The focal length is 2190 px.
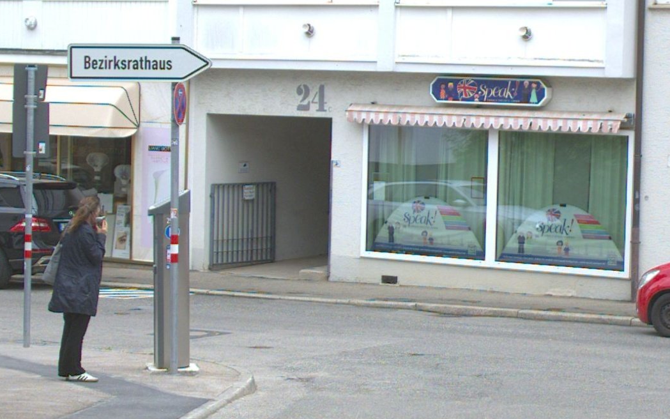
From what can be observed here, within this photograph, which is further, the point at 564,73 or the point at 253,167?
the point at 253,167

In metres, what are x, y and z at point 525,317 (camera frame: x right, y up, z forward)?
(2.70, -1.52, 30.96)

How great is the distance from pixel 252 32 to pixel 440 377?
13511 mm

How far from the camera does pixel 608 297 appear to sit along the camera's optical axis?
32.3m

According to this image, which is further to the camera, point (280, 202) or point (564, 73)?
point (280, 202)

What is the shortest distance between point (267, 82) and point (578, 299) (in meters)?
6.64

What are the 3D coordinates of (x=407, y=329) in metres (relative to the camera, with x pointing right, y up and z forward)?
(0.96, -1.56, 28.71)

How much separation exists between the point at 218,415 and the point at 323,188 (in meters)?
21.0

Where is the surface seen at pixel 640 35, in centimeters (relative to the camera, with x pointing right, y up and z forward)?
(439, 249, 3134)

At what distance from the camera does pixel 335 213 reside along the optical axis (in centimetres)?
3912

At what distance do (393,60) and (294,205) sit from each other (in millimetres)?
4849

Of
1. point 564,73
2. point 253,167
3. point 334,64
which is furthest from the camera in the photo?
point 253,167

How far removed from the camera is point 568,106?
32.6 m

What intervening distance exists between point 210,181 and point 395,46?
444 cm

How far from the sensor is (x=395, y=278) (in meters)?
34.5

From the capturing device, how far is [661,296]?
91.3 feet

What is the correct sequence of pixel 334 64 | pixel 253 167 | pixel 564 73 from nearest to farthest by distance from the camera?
pixel 564 73
pixel 334 64
pixel 253 167

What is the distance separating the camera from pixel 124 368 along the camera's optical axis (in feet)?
74.3

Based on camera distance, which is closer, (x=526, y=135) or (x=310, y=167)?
(x=526, y=135)

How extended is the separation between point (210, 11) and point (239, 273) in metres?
4.37

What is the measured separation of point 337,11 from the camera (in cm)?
3457

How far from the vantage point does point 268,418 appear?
1841 centimetres

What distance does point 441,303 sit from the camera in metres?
32.6
